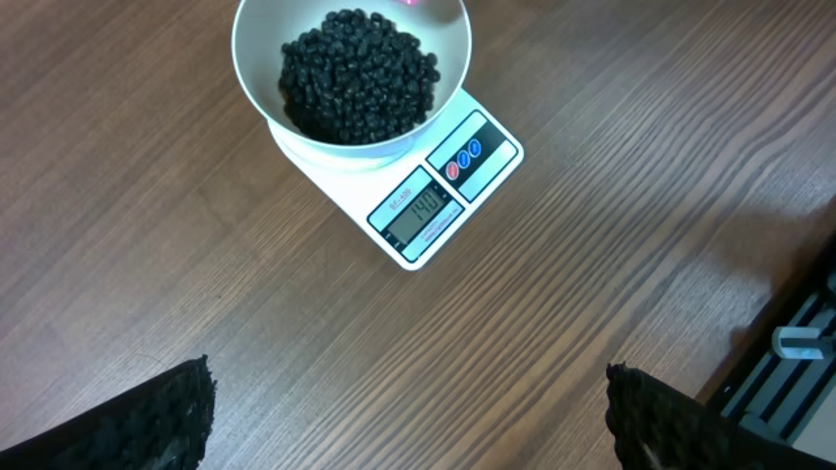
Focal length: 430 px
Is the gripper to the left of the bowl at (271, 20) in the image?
no

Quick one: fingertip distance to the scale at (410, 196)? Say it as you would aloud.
twenty-seven centimetres

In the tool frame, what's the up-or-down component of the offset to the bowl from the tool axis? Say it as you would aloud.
up eight centimetres

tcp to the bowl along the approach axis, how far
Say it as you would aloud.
twenty-nine centimetres

